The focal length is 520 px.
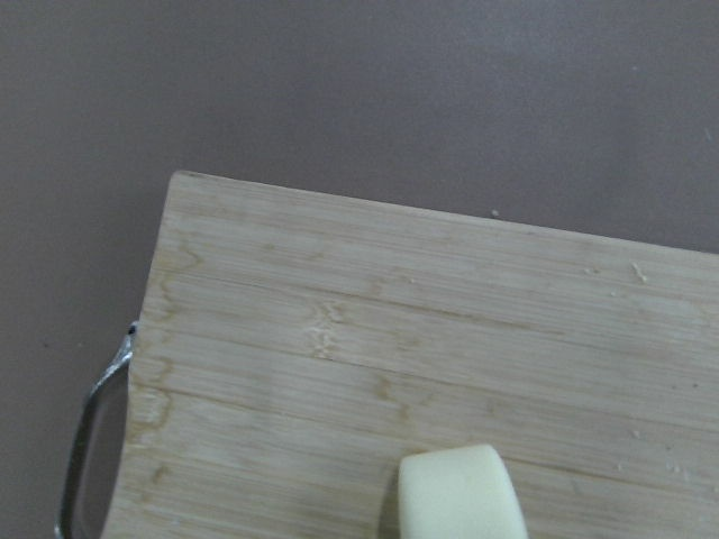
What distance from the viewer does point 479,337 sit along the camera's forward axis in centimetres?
19.5

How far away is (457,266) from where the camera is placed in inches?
7.82

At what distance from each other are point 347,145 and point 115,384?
5.50 inches

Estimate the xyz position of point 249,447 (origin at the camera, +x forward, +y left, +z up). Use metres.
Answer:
(0.194, 0.041, -0.067)

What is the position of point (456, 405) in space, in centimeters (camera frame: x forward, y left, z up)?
(19.2, -3.5, -5.1)

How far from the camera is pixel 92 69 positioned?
23.8 centimetres

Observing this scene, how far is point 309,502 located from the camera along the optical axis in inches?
7.48

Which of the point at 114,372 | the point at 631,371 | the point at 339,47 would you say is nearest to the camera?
the point at 631,371

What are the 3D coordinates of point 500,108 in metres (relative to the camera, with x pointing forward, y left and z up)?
(0.224, -0.060, 0.069)

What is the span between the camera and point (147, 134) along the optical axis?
0.23m

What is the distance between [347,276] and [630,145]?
132 millimetres

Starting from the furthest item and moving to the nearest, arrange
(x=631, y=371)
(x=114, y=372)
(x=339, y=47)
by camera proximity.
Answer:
(x=339, y=47)
(x=114, y=372)
(x=631, y=371)

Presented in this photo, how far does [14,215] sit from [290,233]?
13.1cm

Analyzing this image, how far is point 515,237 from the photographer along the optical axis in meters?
0.20

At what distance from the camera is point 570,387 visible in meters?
0.19

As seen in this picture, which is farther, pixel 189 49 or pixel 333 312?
pixel 189 49

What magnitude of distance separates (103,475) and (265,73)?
0.18 metres

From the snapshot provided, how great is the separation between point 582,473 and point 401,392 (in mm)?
71

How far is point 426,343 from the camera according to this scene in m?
0.20

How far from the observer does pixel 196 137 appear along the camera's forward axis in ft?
0.76

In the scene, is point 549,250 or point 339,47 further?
point 339,47

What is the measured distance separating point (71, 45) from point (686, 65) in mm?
275

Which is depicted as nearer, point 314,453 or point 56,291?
point 314,453
